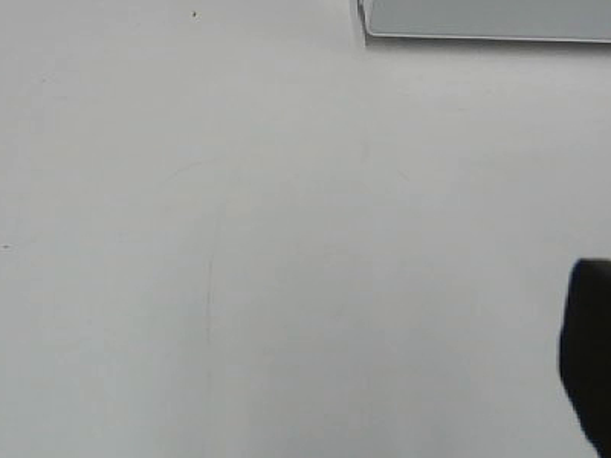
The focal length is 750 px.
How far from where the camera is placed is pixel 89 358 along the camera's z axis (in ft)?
1.272

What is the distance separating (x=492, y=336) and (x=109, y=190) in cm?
23.5

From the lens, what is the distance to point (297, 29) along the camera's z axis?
0.543m

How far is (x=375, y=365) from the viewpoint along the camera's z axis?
39.7cm

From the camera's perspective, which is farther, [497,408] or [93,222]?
[93,222]

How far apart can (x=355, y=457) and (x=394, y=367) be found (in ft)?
0.170

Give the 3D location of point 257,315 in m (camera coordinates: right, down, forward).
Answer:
(-0.026, 0.046, 0.409)

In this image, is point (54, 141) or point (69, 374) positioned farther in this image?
point (54, 141)

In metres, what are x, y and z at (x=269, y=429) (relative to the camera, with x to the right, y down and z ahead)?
(-0.018, 0.098, 0.374)

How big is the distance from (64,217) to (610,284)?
373mm

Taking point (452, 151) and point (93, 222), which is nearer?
point (93, 222)

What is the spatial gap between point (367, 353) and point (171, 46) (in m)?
0.263

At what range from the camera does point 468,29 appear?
1.703 ft

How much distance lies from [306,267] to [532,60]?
24.1 centimetres

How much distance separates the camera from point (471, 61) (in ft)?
1.752

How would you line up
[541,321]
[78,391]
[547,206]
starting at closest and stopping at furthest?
[78,391] → [541,321] → [547,206]

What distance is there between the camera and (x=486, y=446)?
37.8 centimetres

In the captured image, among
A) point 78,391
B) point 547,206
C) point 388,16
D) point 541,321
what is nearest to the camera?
point 78,391

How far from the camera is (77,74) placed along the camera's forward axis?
0.502 metres

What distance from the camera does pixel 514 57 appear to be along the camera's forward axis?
1.771ft

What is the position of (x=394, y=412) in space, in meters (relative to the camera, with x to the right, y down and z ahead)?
(0.044, 0.091, 0.384)

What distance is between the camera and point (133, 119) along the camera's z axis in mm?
483

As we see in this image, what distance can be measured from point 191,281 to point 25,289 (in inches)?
3.53
